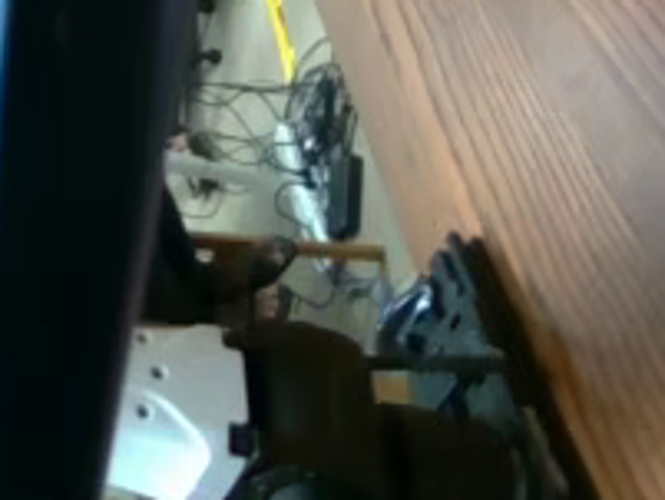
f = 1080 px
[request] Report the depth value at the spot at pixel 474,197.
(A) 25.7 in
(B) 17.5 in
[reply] A
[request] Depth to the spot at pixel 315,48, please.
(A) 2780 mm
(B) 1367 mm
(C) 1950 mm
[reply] A
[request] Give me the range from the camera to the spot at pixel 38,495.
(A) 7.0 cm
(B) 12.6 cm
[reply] A
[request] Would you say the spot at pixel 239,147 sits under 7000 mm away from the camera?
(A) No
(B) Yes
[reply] B
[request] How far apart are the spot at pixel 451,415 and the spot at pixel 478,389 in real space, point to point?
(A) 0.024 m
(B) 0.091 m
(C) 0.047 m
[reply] C
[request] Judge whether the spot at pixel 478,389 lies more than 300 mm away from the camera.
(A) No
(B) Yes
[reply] B
